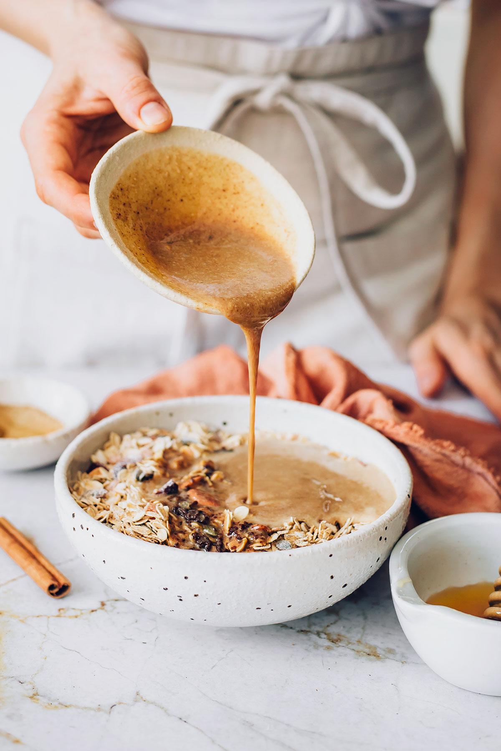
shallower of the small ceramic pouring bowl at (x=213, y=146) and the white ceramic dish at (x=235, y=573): The white ceramic dish.
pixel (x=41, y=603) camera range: 53.7 cm.
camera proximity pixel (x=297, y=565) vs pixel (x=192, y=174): Pixel (x=297, y=565).
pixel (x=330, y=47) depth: 80.5 cm.
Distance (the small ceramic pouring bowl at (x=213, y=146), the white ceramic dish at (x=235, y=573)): 23.7 cm.
